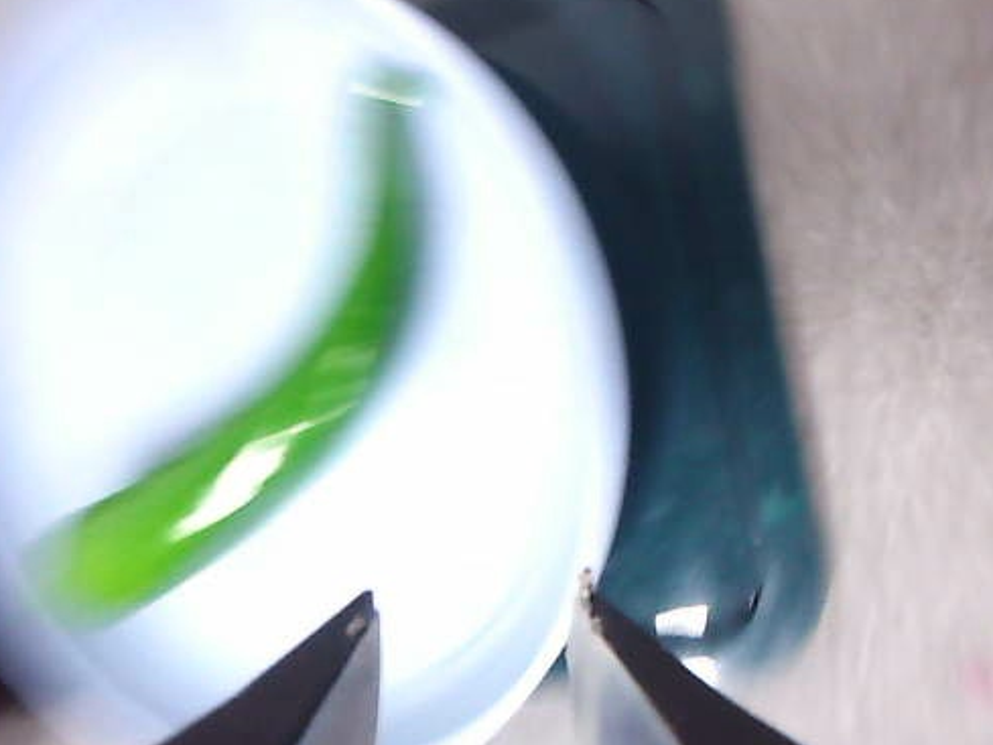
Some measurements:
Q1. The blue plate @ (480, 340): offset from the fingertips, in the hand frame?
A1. Should be 0.0 inches to the left, 0.6 inches up and 4.0 inches forward.

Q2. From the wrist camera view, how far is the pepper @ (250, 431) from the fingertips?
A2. The pepper @ (250, 431) is 4.4 inches away.

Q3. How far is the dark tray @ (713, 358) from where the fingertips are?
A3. I'd put it at 3.9 inches.

